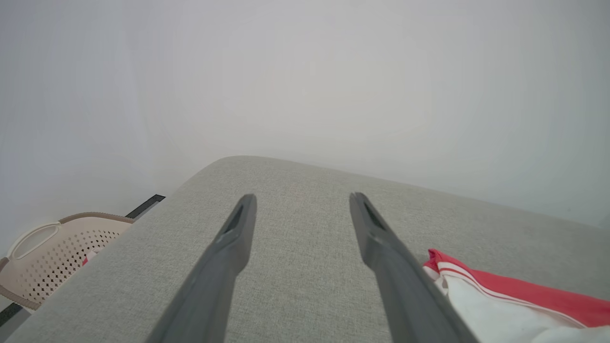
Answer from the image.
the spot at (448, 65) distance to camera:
42.8 cm
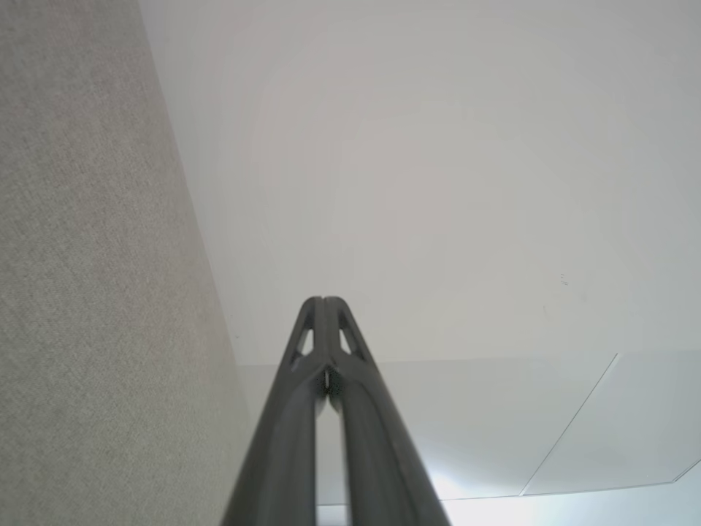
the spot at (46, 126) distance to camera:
16.1 cm
